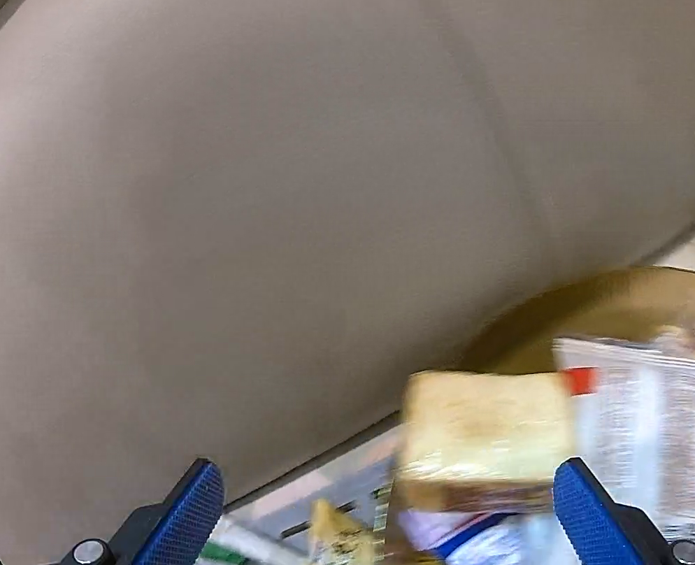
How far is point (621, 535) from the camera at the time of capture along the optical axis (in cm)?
6.1

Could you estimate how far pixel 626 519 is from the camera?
0.065 meters

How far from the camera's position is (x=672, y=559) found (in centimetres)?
4.9

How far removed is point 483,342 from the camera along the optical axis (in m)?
0.270

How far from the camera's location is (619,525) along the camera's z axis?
6.4 cm

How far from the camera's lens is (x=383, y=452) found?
0.974ft

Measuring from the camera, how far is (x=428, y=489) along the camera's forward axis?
0.586ft
